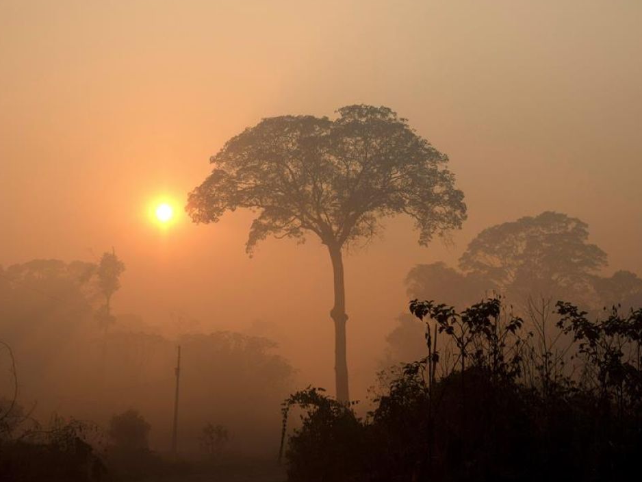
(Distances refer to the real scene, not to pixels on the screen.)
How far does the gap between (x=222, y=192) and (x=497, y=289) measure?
35.7 m

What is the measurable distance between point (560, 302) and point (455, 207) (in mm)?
21606

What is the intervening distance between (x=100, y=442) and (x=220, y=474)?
10424 mm

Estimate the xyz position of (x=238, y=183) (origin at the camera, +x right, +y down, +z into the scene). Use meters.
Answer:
(-4.28, -3.01, 33.25)

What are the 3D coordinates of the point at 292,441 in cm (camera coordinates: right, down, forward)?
(-75, 531, 1698)

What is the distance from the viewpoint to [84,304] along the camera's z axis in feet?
260

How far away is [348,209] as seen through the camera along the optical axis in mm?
32807

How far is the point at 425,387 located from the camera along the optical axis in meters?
12.5

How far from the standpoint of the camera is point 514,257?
57016mm

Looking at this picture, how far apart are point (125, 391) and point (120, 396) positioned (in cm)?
226

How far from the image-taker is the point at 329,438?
16.1m

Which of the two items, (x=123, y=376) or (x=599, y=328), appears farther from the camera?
(x=123, y=376)

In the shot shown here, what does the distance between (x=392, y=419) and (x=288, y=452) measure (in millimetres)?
4773

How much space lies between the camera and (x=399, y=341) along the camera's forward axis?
227 ft

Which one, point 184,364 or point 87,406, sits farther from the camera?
point 184,364

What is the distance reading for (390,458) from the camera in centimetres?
1208

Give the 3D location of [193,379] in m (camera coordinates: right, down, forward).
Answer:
(-13.66, 14.83, 68.55)

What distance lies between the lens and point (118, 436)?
112 feet

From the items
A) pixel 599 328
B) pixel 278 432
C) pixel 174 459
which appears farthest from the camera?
pixel 278 432

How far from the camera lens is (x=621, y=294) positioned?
5701cm

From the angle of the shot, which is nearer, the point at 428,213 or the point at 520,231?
the point at 428,213

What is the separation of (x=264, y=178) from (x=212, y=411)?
36128 mm

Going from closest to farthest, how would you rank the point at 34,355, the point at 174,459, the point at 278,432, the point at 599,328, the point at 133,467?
the point at 599,328
the point at 133,467
the point at 174,459
the point at 278,432
the point at 34,355
